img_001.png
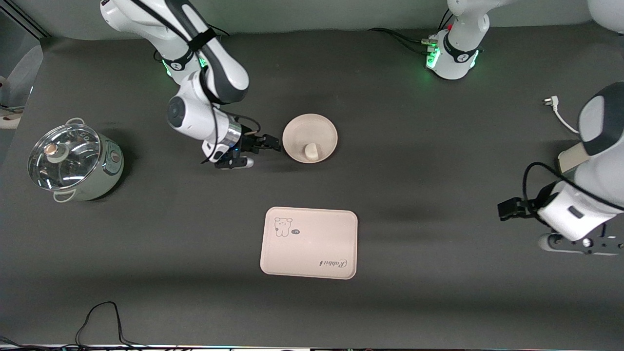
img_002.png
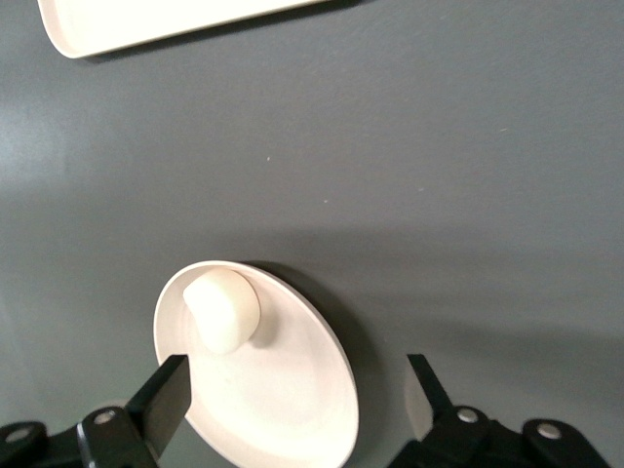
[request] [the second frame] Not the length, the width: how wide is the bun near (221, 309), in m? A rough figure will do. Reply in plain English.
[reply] The span of the bun near (221, 309) from edge to edge is 0.05 m.
